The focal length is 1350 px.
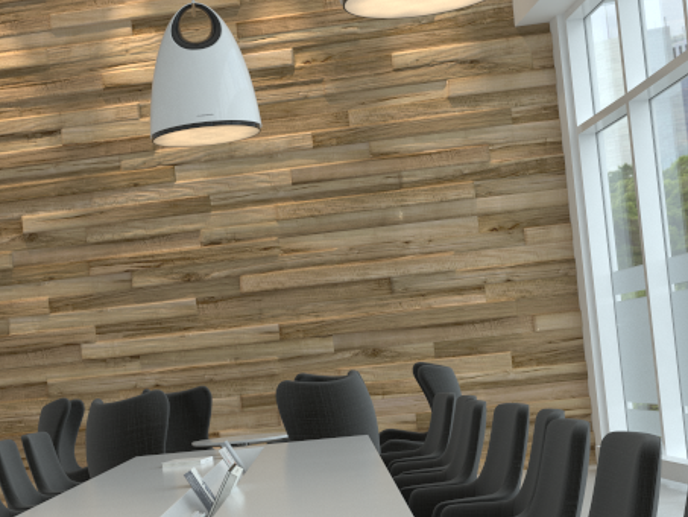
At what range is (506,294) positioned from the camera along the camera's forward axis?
13.3 meters

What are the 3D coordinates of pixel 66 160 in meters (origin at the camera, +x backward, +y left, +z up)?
(-13.52, 2.81, 1.00)

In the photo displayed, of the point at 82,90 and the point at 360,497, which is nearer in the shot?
the point at 360,497

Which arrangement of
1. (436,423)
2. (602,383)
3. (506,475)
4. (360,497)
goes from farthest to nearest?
(602,383), (436,423), (506,475), (360,497)

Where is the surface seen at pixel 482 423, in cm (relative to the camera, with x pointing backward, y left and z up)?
(-629, -63, -76)

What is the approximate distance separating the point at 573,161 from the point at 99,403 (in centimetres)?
583

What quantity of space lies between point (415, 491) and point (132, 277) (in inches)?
309

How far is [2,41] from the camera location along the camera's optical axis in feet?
44.8

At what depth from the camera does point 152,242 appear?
13479mm

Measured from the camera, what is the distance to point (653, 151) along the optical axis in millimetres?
11576

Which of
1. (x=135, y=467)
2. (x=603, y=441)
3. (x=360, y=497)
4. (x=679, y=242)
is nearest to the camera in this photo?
(x=603, y=441)

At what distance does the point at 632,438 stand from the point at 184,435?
8682 millimetres

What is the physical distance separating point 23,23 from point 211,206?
2707 millimetres

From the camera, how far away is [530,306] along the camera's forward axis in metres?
13.3

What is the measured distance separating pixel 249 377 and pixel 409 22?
383 cm

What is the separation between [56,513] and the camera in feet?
16.9

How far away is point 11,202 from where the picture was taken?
13.5 metres

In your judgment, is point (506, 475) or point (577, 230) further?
point (577, 230)

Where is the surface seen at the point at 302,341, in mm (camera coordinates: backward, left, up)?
(-13360, 409, -821)

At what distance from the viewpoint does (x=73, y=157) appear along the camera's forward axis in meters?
13.5

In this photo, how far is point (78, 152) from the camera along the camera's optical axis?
1351cm

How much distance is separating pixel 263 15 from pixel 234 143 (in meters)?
1.31
